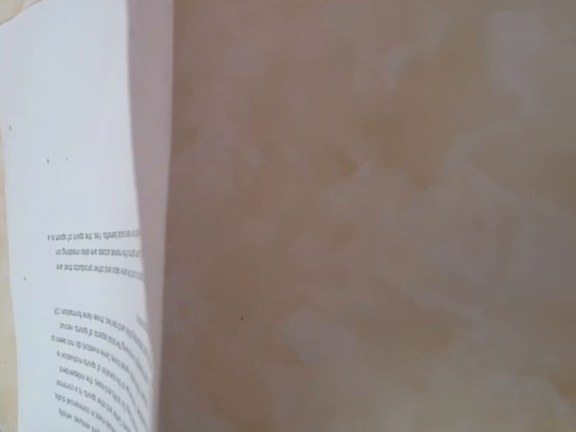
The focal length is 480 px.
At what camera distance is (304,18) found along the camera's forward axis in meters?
0.145

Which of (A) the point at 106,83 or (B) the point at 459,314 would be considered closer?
(B) the point at 459,314

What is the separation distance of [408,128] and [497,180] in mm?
22

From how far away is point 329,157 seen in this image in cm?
14.3

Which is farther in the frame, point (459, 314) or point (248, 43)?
point (248, 43)

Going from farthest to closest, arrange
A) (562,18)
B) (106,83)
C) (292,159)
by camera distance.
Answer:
(106,83), (292,159), (562,18)

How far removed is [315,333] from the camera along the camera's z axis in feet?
0.479

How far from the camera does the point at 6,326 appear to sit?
22.1 centimetres

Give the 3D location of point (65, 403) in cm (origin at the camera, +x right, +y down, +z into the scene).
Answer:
(-9.9, 8.0, 19.8)

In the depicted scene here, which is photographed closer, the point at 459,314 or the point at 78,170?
the point at 459,314

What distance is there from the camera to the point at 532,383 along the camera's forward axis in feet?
0.410

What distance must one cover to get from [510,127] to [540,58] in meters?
0.014

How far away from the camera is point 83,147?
188 millimetres

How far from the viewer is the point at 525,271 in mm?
125

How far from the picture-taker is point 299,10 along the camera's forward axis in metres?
0.145

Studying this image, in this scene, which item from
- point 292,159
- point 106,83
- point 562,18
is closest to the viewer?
point 562,18

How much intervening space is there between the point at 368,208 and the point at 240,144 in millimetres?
43

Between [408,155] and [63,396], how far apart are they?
0.172m

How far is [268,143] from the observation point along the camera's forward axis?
151mm

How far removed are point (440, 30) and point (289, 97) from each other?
0.040m

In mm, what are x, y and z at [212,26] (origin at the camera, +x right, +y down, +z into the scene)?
(-25, -58, 158)

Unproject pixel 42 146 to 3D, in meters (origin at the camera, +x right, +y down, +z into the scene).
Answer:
(-0.112, -0.031, 0.201)

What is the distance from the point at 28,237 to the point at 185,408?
11.0cm
